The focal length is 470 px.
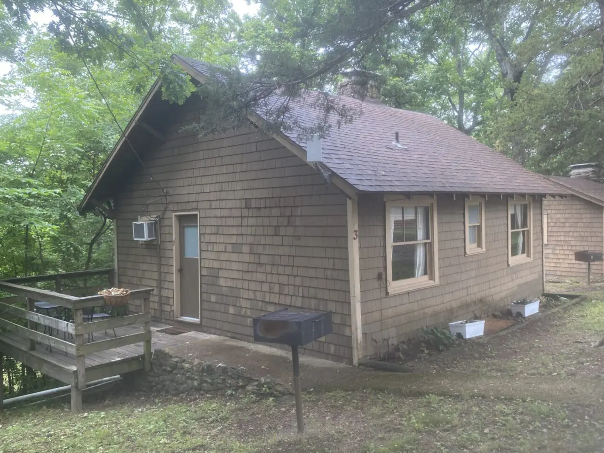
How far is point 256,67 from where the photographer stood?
20.0 feet

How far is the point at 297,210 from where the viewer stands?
736cm

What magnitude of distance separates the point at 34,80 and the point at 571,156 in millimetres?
22387

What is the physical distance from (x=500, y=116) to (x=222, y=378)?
2038cm

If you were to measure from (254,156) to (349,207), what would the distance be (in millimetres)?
2239

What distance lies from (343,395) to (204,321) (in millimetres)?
4125

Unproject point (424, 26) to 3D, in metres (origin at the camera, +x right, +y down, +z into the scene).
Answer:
(1.75, -2.86, 6.71)

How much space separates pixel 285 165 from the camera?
748 cm

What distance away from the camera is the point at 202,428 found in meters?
5.10

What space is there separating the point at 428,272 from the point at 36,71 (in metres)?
10.6

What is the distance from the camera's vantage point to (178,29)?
68.8 ft

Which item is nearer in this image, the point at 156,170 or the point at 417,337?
the point at 417,337

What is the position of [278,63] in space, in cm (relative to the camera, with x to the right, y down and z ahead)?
(-30, -206, 597)

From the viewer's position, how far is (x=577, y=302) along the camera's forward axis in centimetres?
1156

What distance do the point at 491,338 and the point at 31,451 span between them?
7006 mm

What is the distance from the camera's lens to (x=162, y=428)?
524 centimetres

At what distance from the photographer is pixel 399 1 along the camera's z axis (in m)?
5.73

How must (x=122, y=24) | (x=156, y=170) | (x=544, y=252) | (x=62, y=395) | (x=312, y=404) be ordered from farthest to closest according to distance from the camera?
1. (x=544, y=252)
2. (x=122, y=24)
3. (x=156, y=170)
4. (x=62, y=395)
5. (x=312, y=404)

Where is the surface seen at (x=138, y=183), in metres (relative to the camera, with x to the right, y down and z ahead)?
(-3.59, -0.95, 10.46)

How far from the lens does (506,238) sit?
10766mm

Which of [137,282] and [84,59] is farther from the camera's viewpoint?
[137,282]

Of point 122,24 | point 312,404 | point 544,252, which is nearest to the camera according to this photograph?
point 312,404
